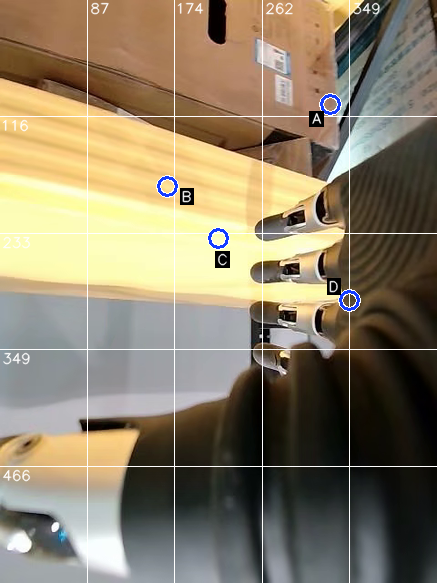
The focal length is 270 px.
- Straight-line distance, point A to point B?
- It comes to 44.6 cm.
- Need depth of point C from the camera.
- Maybe 16.5 cm.
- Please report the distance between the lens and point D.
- Around 7.9 cm.
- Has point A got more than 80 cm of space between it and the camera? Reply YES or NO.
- NO.
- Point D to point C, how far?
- Looks like 10.0 cm.
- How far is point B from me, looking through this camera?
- 14.2 cm.
